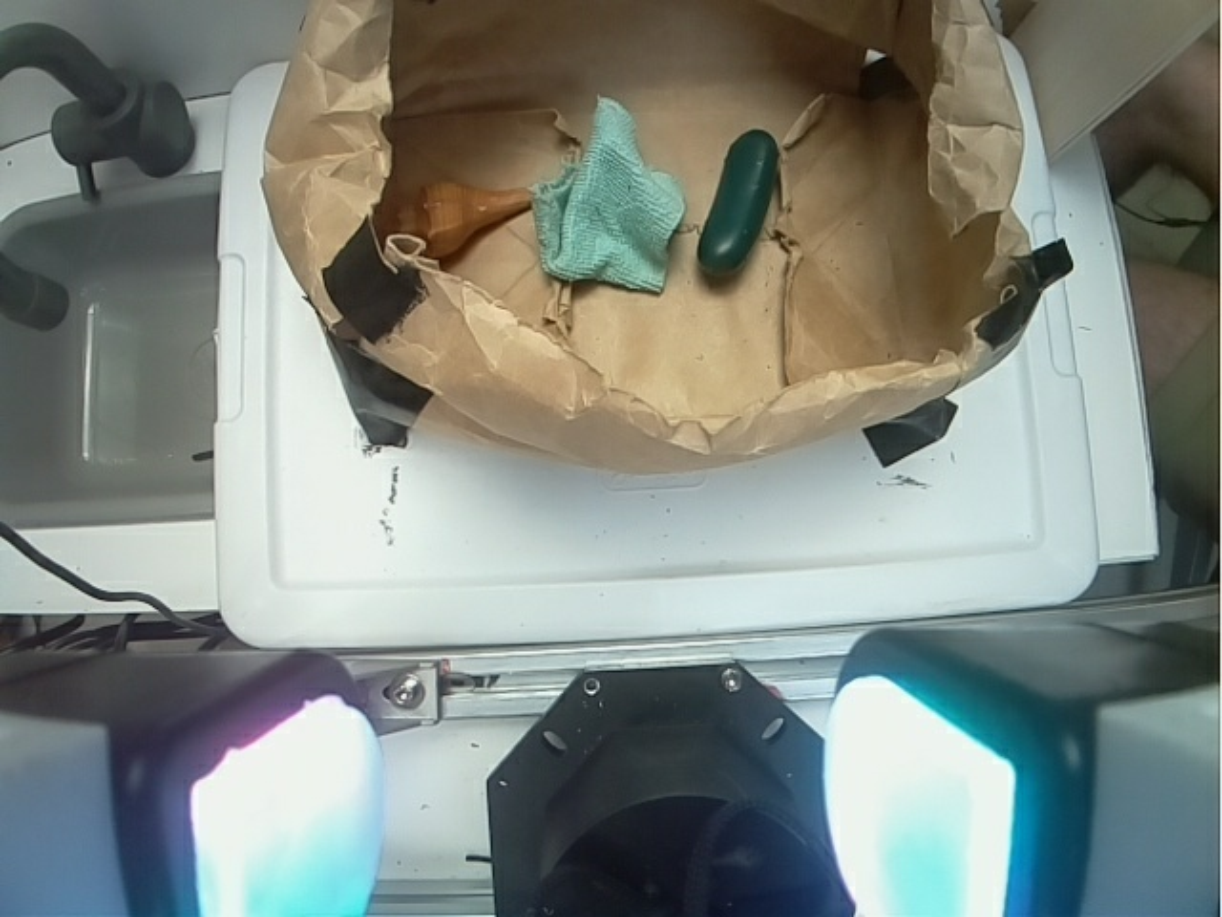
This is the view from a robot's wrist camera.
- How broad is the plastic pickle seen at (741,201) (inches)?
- 0.9 inches wide.
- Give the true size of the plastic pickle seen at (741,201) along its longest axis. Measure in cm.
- close to 7.2 centimeters
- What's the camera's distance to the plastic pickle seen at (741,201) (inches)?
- The plastic pickle seen at (741,201) sits about 10.9 inches away.
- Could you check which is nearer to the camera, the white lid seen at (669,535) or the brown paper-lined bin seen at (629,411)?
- The brown paper-lined bin is closer.
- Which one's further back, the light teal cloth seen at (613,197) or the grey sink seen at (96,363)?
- That would be the grey sink.
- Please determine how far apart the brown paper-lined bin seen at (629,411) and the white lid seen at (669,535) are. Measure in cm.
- Close to 13.8 centimeters.
